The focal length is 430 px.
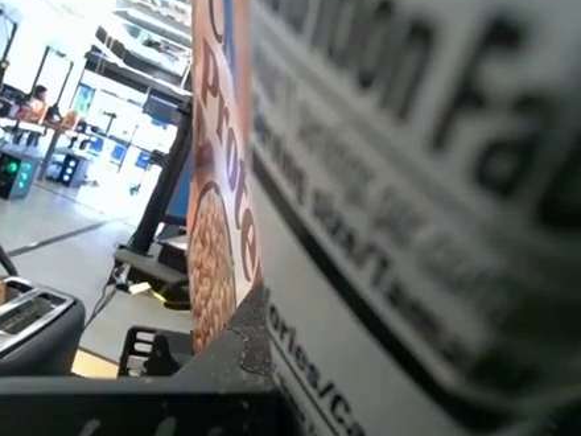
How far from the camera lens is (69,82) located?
4199 mm

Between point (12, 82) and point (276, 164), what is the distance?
5.032m

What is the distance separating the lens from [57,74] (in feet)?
13.677

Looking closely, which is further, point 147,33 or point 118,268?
point 147,33

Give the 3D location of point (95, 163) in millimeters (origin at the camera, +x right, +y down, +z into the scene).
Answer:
(-2070, -582, 4352)

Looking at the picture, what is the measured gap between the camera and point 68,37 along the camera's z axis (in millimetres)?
4142

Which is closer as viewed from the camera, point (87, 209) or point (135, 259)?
point (135, 259)

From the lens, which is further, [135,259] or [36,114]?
[36,114]

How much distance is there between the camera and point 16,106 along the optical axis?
404.7cm

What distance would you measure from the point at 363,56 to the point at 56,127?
4906mm

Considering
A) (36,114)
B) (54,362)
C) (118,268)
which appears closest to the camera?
(54,362)

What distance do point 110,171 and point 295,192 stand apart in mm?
4770

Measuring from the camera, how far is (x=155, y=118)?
445.5 cm

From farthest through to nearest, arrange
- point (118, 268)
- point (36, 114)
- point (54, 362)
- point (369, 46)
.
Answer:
point (36, 114), point (118, 268), point (54, 362), point (369, 46)

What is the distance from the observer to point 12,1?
396.9cm

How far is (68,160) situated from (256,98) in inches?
191.05

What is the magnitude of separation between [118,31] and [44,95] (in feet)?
3.322

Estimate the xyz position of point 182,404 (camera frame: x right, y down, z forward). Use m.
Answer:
(-0.009, 0.015, 0.034)

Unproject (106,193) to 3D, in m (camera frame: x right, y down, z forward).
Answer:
(-1.979, -0.262, 4.410)

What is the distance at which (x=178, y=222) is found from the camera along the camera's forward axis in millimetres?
939

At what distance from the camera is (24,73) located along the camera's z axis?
4.042m

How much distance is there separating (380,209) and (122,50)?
490.5 centimetres

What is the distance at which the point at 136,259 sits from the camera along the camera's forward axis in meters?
0.994
